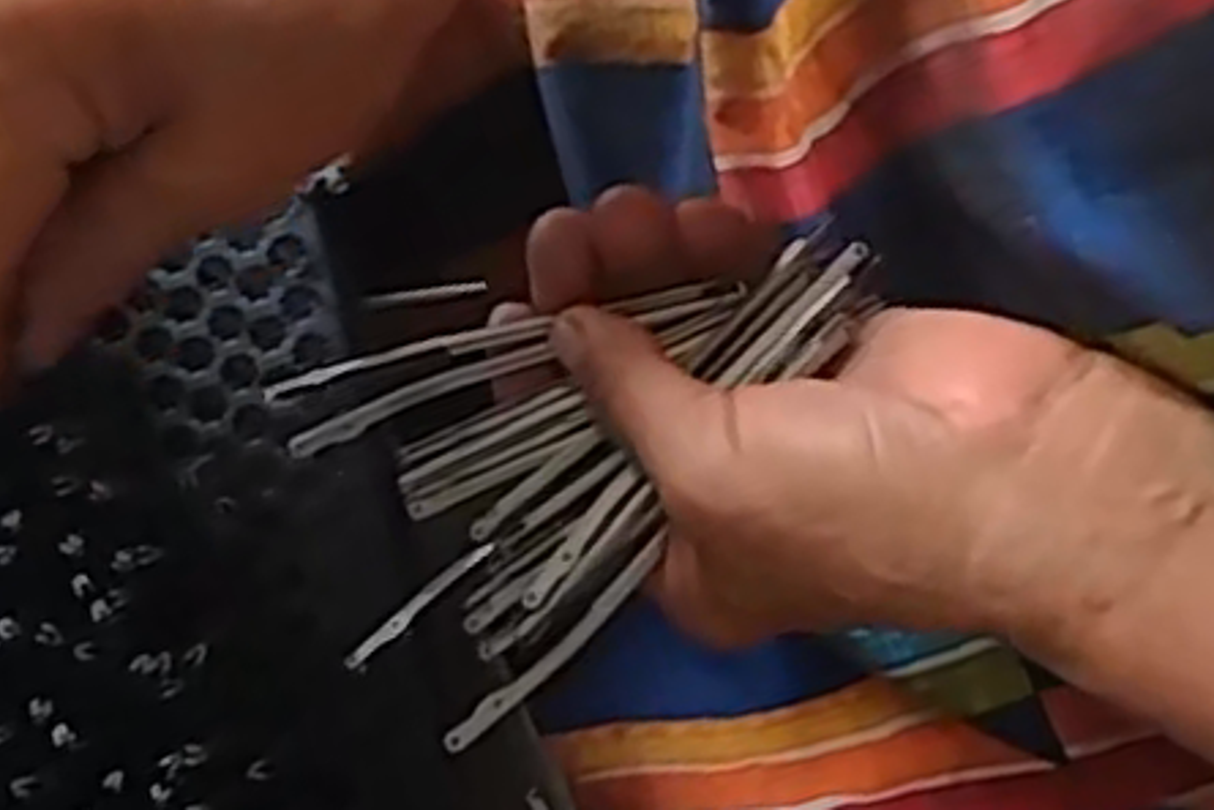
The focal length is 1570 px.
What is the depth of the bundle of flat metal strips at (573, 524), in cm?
34.4
